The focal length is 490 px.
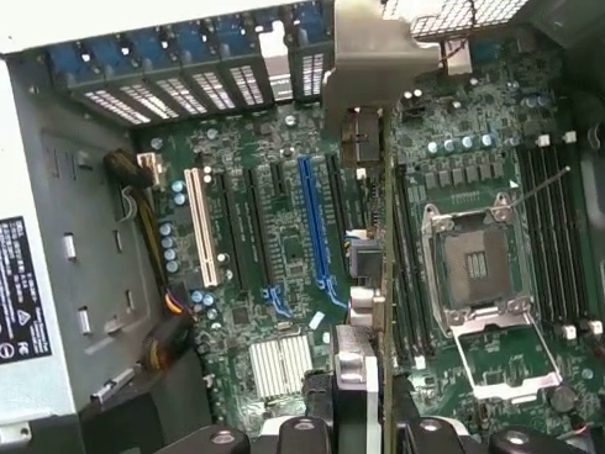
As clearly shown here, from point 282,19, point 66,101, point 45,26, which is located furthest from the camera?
point 66,101

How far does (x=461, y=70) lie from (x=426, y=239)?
0.402 ft

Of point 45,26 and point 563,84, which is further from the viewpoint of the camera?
point 563,84

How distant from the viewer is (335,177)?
14.02 inches

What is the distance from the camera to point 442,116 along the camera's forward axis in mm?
363

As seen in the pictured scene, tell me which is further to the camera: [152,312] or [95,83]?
[152,312]

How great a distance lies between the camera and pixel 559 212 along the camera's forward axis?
0.36 metres

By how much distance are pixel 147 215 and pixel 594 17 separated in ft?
1.01

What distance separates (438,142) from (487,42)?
78 millimetres

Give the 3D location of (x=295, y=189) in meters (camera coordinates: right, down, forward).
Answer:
(-0.005, -0.028, 0.365)

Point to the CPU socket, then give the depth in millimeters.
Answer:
(478,269), 362 millimeters

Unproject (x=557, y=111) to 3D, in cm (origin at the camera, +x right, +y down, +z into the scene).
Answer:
(19.3, -8.8, 35.9)

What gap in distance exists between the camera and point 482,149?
1.186 feet

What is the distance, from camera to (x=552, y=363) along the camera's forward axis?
0.32 meters

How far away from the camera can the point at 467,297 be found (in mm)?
360

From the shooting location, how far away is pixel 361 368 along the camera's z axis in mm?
130

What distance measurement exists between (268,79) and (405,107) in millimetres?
114

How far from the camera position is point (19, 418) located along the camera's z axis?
22.1cm

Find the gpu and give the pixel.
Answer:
(362,88)
